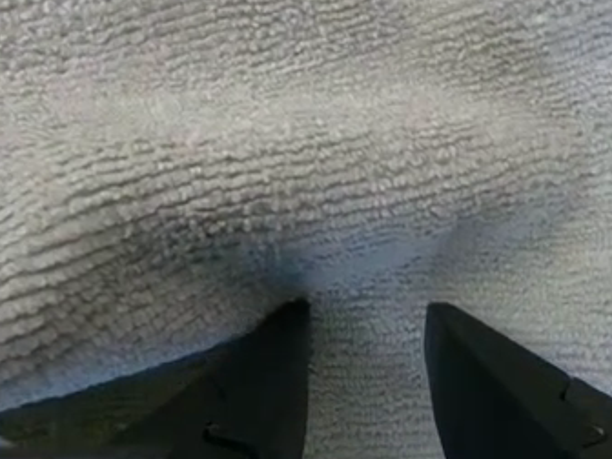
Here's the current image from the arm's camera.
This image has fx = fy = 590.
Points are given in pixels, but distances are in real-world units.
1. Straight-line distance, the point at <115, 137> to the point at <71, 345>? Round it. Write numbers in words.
Three centimetres.
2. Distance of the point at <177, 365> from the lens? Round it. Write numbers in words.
Ten centimetres.
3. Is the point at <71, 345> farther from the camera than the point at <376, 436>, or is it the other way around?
The point at <376, 436>.
